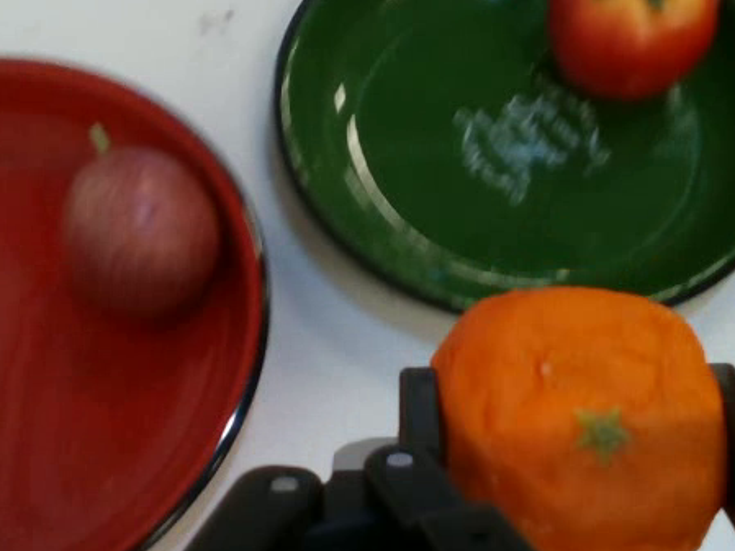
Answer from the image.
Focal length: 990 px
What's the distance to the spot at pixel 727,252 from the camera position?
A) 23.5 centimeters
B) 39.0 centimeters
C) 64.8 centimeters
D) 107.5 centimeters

B)

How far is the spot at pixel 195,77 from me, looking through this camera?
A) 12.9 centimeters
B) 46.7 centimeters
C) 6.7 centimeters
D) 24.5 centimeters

B)

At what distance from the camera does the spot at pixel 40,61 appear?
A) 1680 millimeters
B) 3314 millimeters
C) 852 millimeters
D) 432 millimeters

D)

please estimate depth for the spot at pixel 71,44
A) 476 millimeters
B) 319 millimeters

A)

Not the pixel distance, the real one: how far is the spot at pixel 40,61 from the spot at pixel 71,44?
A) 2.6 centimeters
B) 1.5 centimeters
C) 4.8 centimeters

C)

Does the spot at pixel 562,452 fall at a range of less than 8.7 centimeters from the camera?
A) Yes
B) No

B)

